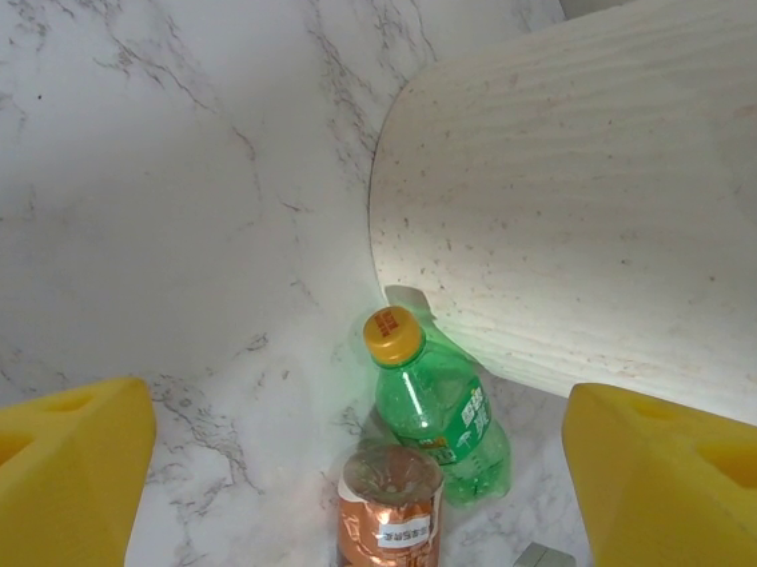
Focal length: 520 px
From the lens, the yellow cap is about 27.8 centimeters away.
Measured across, the yellow cap comes to 2.9 centimeters.
To grasp the bottle at (x=430, y=396), the gripper must open about 5.9 centimeters.
In this image, the depth of the bottle at (x=430, y=396) is roughly 29.3 centimeters.
